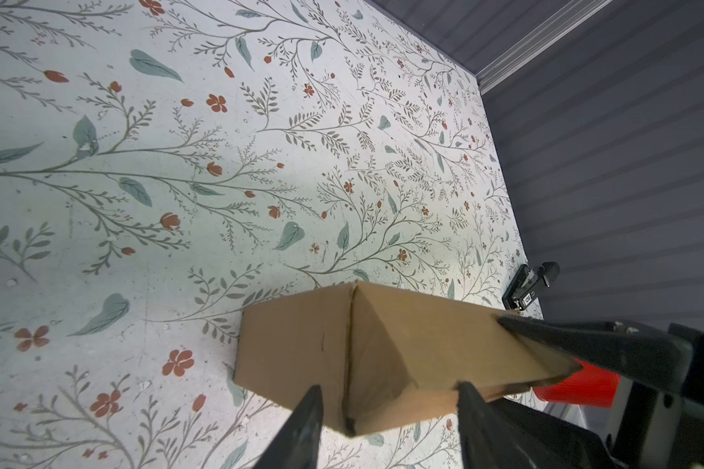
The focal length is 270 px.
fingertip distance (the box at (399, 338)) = 0.020 m
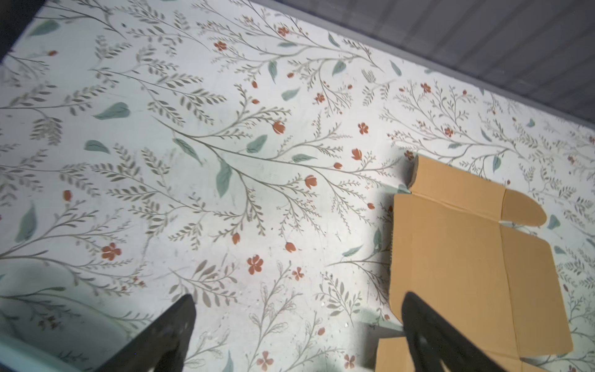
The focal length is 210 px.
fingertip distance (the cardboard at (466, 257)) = 0.281 m
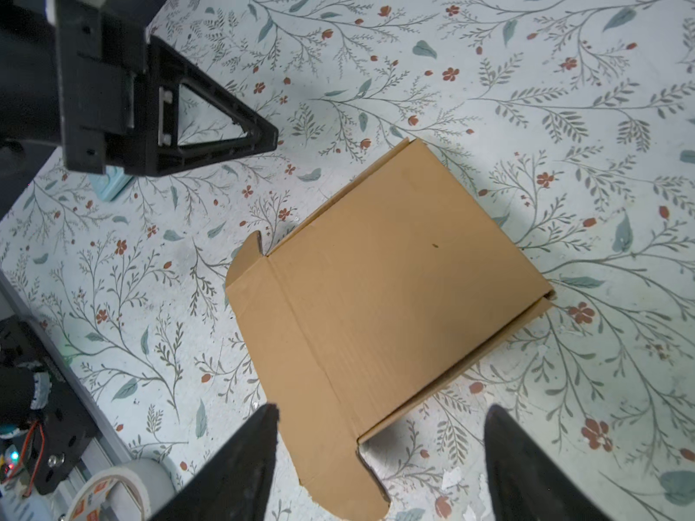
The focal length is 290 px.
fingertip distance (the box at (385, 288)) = 0.118 m
